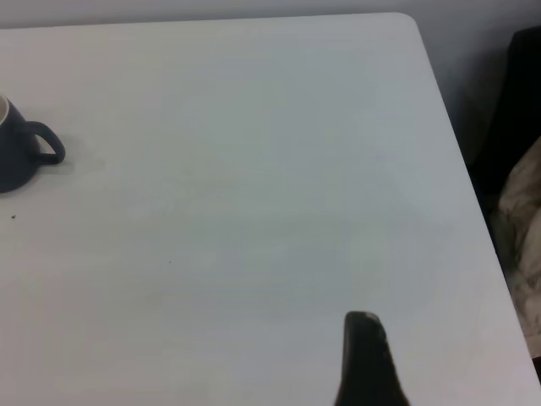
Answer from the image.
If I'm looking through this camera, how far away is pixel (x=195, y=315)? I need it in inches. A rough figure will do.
20 inches
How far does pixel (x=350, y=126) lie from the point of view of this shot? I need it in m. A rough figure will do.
0.64 meters
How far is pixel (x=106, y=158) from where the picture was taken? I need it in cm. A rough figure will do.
61 centimeters
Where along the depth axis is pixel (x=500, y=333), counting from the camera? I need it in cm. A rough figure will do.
49 centimeters
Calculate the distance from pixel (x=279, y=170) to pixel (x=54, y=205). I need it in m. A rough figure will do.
0.26 meters
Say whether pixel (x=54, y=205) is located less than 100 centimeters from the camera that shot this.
yes
